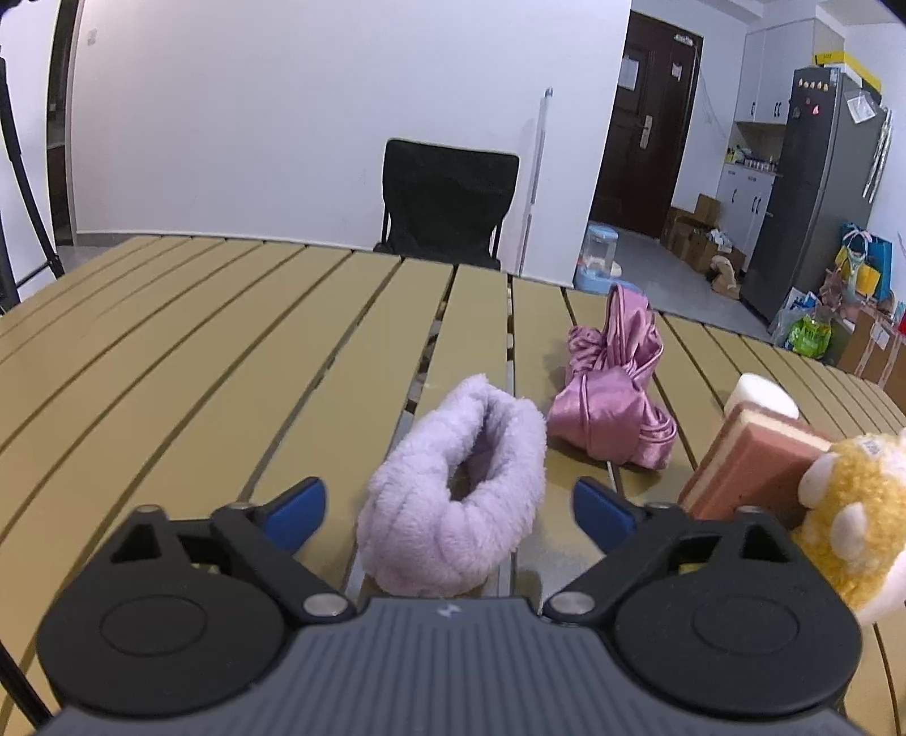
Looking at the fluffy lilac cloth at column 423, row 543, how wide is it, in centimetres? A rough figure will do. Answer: 5
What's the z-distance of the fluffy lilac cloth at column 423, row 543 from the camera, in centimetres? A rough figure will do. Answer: 12
